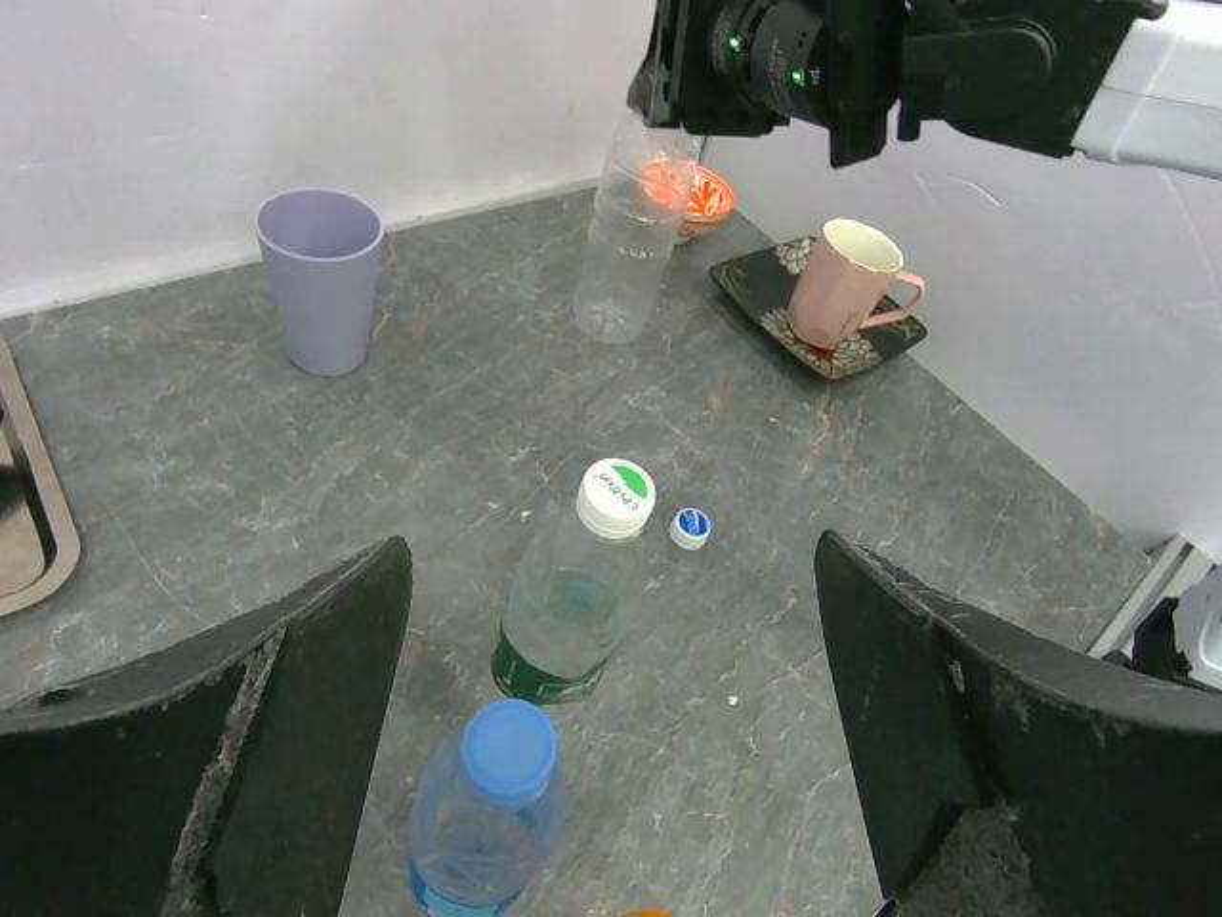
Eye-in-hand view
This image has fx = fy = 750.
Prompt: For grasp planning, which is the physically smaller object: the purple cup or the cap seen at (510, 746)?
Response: The cap.

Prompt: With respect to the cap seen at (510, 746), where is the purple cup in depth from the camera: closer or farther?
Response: Farther.

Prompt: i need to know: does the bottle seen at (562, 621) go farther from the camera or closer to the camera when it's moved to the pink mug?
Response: Farther.

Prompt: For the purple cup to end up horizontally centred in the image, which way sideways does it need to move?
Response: Right.

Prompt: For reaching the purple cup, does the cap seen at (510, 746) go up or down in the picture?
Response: Up.

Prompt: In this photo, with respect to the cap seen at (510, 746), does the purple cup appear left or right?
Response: Left.

